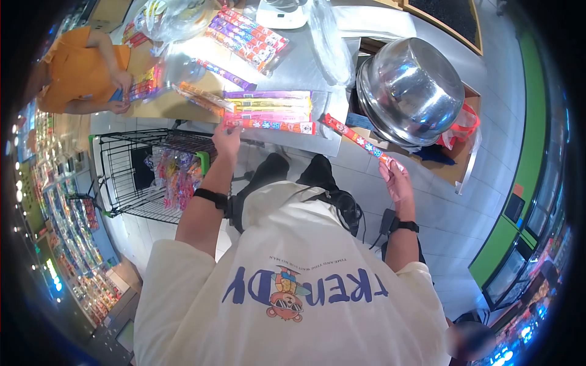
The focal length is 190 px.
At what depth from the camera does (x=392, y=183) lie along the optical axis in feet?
1.69

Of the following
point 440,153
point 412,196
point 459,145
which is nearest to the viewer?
point 412,196

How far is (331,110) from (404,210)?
0.35 m

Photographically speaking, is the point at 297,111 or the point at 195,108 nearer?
the point at 297,111

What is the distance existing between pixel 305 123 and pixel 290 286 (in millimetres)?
418

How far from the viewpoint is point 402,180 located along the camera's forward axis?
479 mm

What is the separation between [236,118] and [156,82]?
0.46 m

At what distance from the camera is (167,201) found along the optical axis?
88.0 centimetres

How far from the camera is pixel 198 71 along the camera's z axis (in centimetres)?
51.8

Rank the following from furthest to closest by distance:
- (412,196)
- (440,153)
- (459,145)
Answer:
(440,153)
(459,145)
(412,196)

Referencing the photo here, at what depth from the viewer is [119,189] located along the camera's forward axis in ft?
2.61

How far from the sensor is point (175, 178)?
818 millimetres

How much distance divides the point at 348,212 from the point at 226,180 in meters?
0.33

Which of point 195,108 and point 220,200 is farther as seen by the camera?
point 195,108

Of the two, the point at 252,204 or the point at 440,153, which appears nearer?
the point at 252,204

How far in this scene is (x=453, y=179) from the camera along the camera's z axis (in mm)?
545

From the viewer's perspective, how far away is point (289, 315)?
19.6 cm

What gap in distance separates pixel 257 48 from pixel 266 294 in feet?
1.94

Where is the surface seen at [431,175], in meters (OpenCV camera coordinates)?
(1.208, -0.082, 1.294)

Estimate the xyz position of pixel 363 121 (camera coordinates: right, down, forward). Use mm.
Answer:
(257, -227, 610)

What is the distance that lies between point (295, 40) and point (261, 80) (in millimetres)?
171

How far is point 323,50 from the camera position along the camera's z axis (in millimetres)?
421

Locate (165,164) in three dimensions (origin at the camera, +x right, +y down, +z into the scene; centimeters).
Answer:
(-68.0, -11.0, 84.0)
